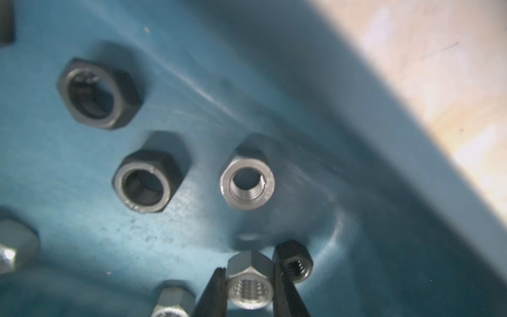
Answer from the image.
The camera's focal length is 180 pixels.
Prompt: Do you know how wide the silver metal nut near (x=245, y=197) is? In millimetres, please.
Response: 26 millimetres

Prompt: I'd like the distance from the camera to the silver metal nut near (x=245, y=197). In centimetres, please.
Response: 9.0 centimetres

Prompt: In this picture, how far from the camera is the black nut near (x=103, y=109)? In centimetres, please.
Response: 7.4 centimetres

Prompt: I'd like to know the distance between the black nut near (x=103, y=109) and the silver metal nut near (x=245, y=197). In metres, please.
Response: 0.072 metres

